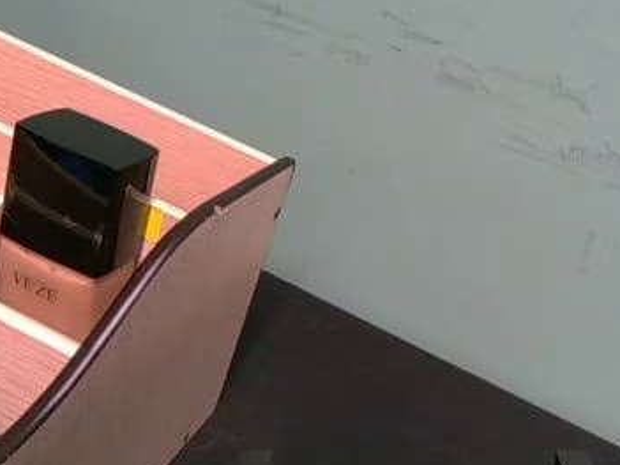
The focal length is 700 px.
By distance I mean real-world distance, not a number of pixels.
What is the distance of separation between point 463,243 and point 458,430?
0.386 ft

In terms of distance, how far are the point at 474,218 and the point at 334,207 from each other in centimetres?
9.3

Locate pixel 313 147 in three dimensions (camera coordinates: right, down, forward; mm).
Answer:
(3, -55, 455)

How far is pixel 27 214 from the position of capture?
0.748 feet

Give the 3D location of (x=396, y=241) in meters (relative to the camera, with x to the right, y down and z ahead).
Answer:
(0.057, 0.006, 0.453)

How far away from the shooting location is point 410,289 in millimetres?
460

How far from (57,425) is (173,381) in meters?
0.079

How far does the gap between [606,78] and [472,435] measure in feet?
0.705

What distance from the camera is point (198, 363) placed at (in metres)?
0.285

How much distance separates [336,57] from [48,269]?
252 millimetres

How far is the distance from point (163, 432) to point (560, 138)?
0.881ft

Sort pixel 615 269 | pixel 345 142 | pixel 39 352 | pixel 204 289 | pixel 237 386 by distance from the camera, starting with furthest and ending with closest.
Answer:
pixel 345 142
pixel 615 269
pixel 237 386
pixel 204 289
pixel 39 352

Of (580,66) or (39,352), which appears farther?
(580,66)

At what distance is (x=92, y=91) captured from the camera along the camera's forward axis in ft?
0.996

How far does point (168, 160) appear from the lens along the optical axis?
300 mm

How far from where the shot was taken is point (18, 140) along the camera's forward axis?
21.9 centimetres

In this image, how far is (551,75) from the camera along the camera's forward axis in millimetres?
385

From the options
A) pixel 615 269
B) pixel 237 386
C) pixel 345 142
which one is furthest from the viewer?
pixel 345 142

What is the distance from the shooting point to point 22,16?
0.507 m

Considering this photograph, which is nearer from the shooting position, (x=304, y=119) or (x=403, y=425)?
(x=403, y=425)

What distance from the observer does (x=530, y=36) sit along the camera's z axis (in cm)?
38.3

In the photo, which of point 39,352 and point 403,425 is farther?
point 403,425

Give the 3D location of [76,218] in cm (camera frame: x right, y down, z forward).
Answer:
(-7.1, -0.4, 22.3)
